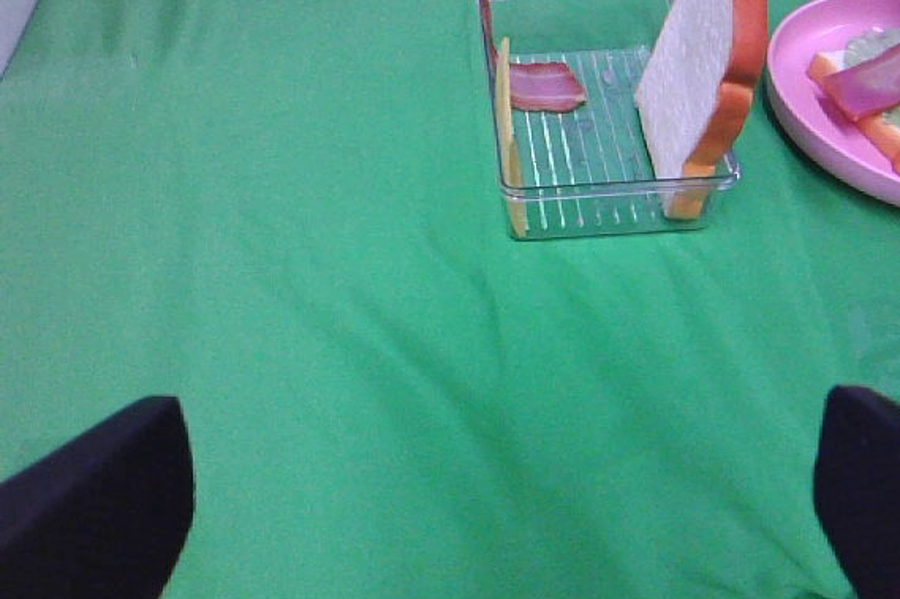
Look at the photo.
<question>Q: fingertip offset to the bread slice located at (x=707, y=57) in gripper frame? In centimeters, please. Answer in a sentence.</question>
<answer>The fingertips need to go 11.3 cm to the right, 1.6 cm up and 31.8 cm forward.</answer>
